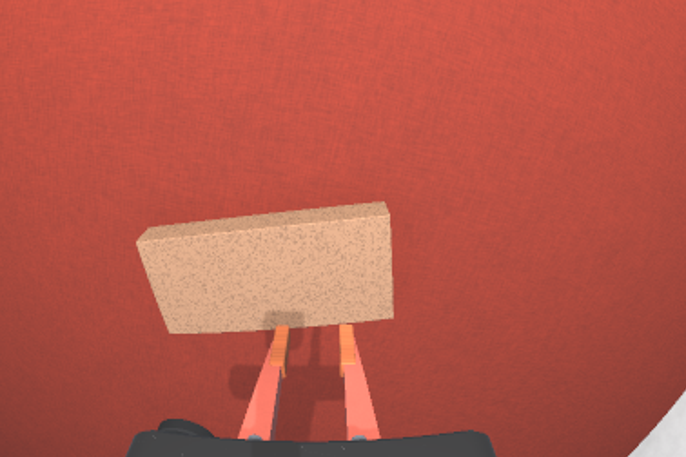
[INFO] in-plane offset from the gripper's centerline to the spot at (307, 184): Left by 11 mm; up by 28 mm
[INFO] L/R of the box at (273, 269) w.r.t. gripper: Left
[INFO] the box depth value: 328 mm
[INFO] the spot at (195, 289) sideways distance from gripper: Left by 115 mm
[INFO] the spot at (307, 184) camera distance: 331 mm
